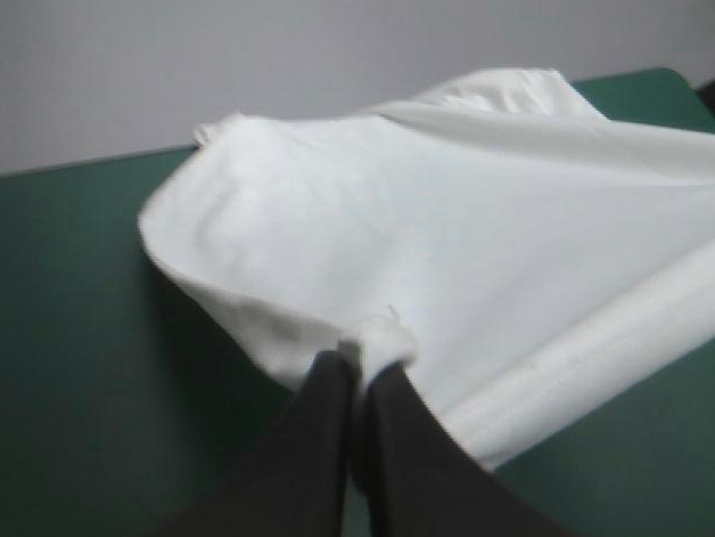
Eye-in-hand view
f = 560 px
Between point x=284, y=496 and point x=668, y=437, the more distant from the lens is point x=668, y=437.
When point x=591, y=429 and point x=44, y=506 are compared by camera distance, the farther is point x=591, y=429.
From point x=591, y=429 to point x=68, y=153 it is 487 millimeters.
